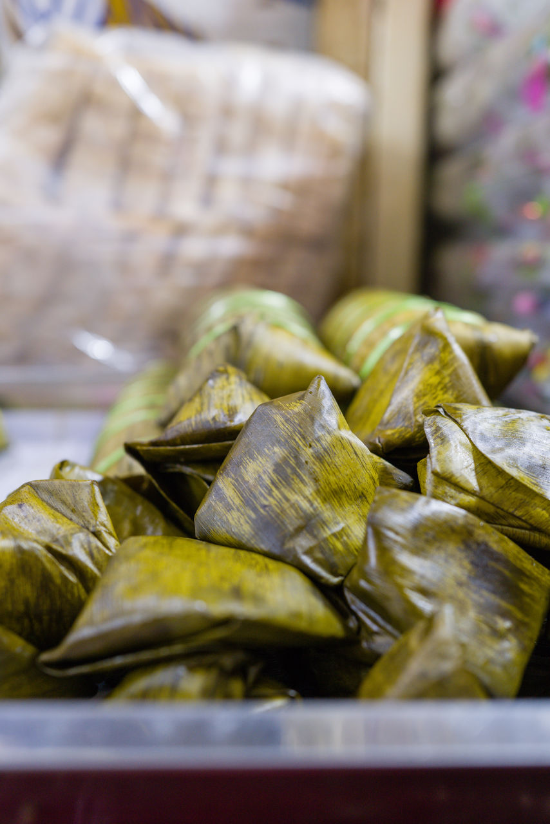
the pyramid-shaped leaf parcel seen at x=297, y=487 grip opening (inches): 2.2
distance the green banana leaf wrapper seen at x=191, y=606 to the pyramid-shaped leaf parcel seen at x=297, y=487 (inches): 2.4
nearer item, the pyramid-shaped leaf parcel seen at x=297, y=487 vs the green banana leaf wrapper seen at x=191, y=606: green banana leaf wrapper
